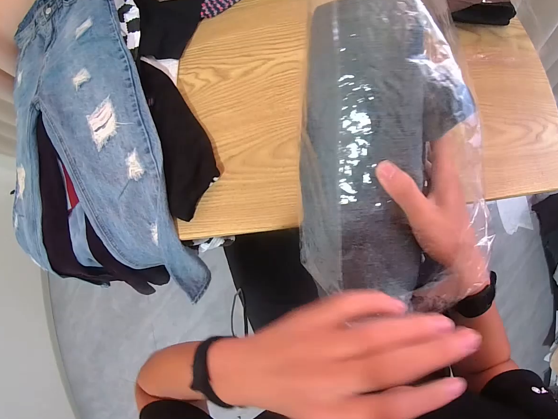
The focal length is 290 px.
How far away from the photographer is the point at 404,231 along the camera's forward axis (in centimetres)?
23.0

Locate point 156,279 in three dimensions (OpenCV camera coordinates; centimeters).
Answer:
(-26.5, 14.7, 56.7)

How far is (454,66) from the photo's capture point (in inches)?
6.25

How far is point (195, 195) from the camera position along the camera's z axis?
420mm

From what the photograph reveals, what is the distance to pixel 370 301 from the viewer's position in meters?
0.153

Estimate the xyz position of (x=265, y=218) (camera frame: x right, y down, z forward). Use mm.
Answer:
(-20, 12, 407)

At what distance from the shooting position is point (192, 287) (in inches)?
21.52

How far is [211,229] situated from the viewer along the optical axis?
1.396 feet

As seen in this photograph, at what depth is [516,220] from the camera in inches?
35.55

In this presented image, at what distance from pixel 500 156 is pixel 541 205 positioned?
823 mm

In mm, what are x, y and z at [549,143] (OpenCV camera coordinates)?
(421, -108, 299)

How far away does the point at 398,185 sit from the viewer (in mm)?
210

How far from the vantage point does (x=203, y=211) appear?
1.417ft

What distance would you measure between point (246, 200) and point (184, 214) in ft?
0.327
